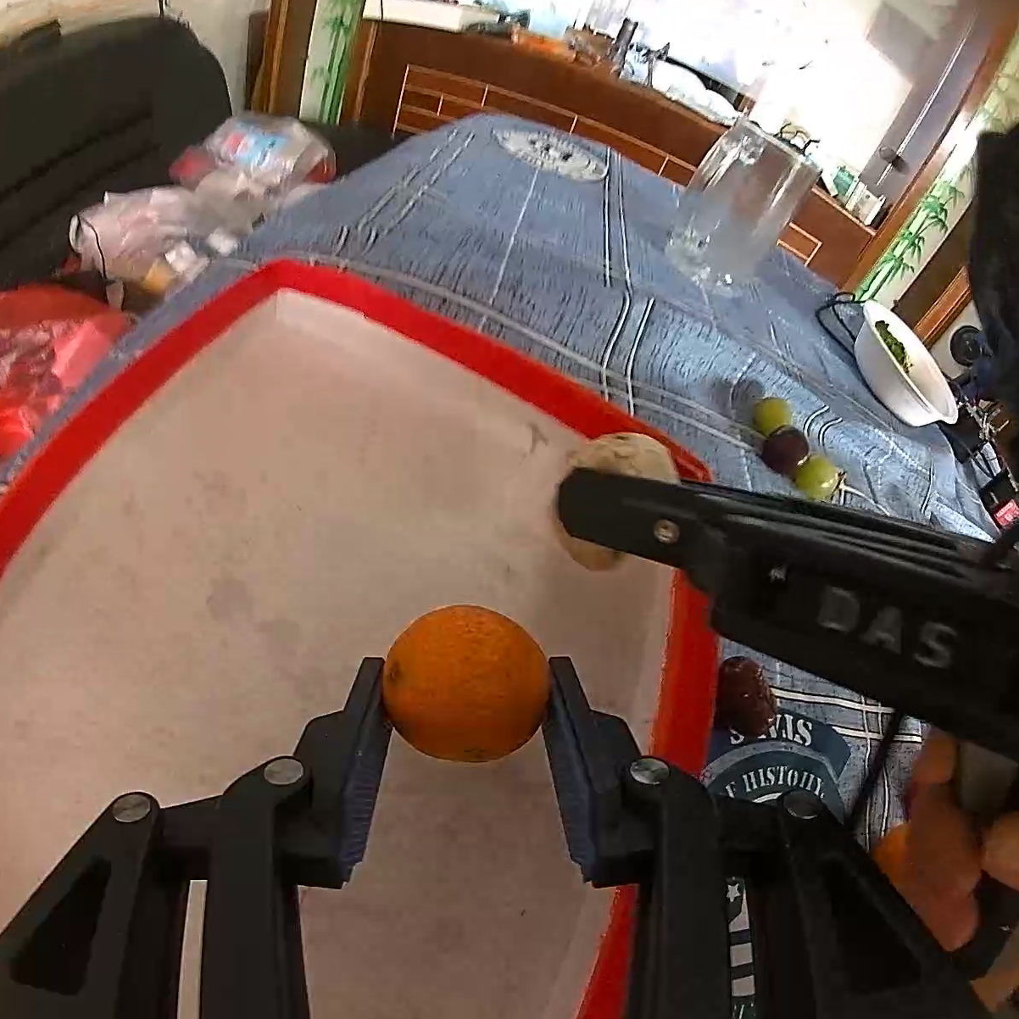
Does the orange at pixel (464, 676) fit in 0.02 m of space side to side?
nope

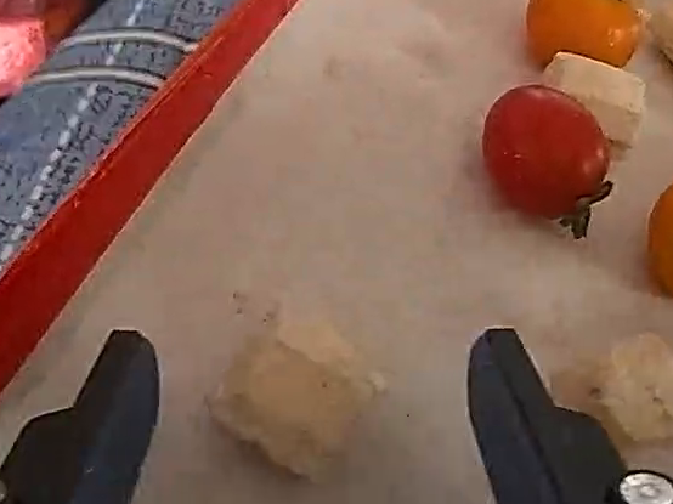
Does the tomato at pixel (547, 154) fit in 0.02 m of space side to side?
nope

